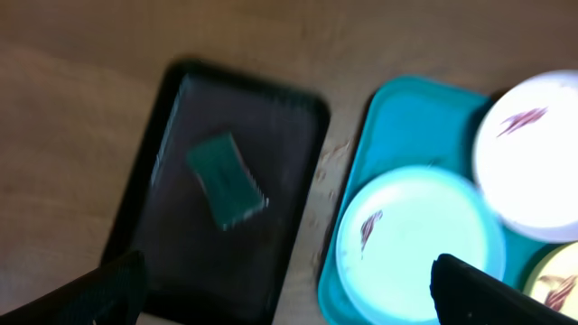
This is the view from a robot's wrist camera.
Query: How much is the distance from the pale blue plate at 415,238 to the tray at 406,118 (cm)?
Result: ~14.1 centimetres
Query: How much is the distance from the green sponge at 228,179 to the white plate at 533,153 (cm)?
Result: ~35.9 centimetres
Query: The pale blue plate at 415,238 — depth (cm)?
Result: It's 33.8 centimetres away.
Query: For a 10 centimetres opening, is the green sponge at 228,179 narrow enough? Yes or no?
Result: yes
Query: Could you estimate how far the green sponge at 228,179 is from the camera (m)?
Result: Somewhere near 0.340 metres.
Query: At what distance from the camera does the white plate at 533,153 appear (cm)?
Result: 34.1 centimetres from the camera.
